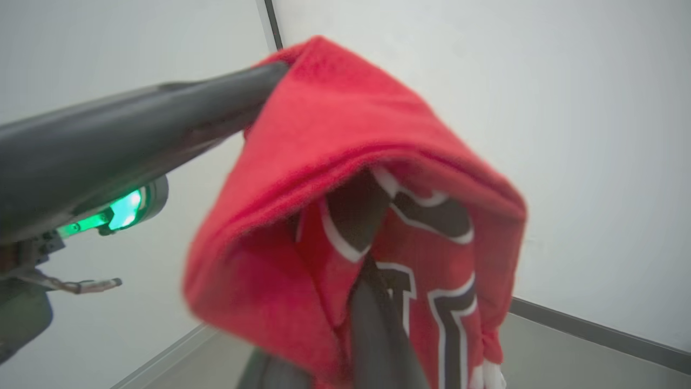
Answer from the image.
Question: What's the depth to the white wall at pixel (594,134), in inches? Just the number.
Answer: 15.6

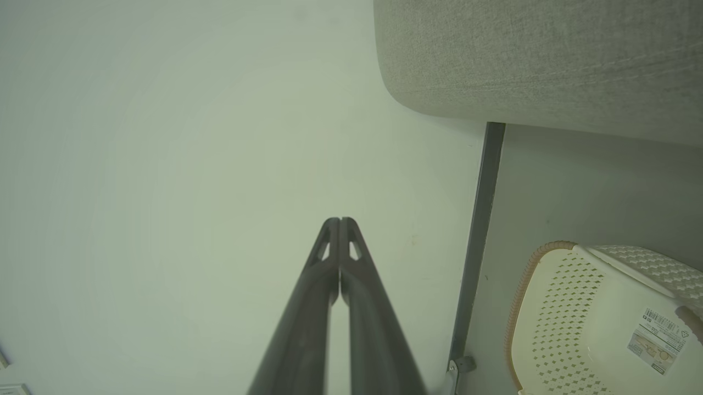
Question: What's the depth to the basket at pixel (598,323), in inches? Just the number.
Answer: 17.3

